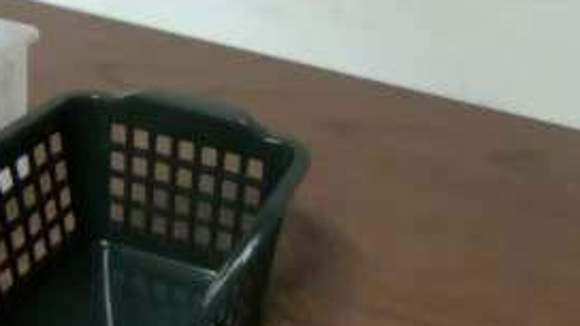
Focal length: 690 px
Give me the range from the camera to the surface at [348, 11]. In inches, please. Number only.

23.4

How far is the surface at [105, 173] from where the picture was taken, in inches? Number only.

14.4

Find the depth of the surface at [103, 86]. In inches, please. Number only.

21.9

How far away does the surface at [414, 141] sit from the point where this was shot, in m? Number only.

0.528

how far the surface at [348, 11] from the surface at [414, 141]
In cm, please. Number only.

13.9

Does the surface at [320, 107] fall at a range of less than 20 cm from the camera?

no

